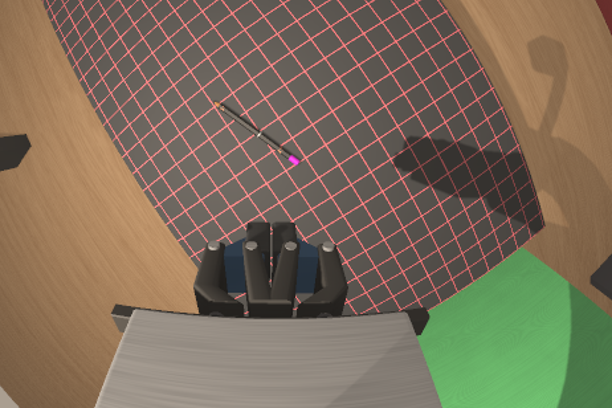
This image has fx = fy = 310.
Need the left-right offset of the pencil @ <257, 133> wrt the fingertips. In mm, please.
Close to 19 mm left.
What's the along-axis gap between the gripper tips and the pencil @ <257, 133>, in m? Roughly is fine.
0.26 m.
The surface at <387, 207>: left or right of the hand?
That's right.
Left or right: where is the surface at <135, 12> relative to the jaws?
Left, no doubt.
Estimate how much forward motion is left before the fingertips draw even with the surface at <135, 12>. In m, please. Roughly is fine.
0.34 m ahead.
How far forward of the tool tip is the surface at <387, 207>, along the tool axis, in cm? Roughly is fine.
That'd be 23 cm.
